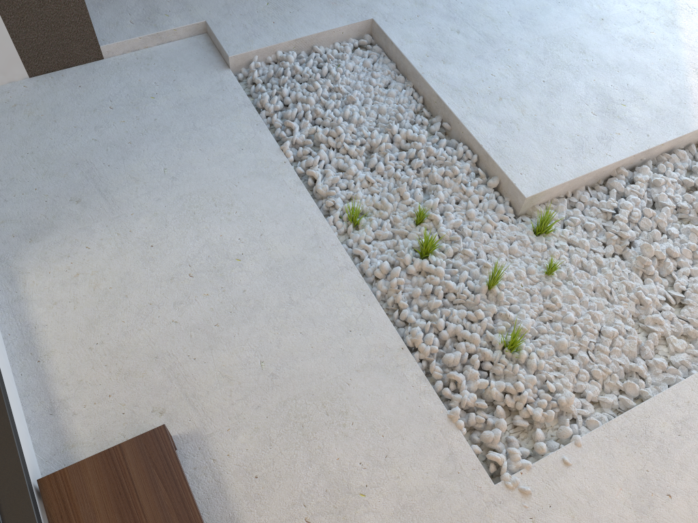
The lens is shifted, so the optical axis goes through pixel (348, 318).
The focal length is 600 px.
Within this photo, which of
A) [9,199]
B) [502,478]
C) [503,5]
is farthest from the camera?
[503,5]

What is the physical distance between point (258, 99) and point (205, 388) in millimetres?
1337

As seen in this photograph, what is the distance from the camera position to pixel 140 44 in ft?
8.61

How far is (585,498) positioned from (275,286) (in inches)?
46.3

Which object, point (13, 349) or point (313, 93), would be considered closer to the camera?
point (13, 349)

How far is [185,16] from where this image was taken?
269cm

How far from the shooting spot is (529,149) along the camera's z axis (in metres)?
2.39

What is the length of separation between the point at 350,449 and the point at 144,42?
2.01 meters

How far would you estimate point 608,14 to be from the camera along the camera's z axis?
2893mm

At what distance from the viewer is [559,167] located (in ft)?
7.71

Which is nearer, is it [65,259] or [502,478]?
[502,478]

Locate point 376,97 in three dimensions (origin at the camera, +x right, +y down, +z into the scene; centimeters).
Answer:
(12, -95, 260)

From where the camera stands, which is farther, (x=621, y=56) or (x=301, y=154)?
(x=621, y=56)

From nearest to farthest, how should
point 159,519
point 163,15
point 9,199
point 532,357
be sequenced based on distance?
point 159,519 < point 532,357 < point 9,199 < point 163,15

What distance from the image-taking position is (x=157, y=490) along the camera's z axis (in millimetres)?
1594

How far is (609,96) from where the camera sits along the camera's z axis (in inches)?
102

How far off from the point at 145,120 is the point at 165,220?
0.53m

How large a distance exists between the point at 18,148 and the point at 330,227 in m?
1.24

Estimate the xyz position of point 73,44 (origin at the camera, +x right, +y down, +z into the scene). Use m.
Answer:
(-1.14, -1.13, 2.49)

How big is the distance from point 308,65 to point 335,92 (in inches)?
7.5

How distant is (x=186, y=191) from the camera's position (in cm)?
225

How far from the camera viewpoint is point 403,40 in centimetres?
270

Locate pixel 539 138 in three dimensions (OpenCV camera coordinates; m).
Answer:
(0.77, -0.73, 2.43)
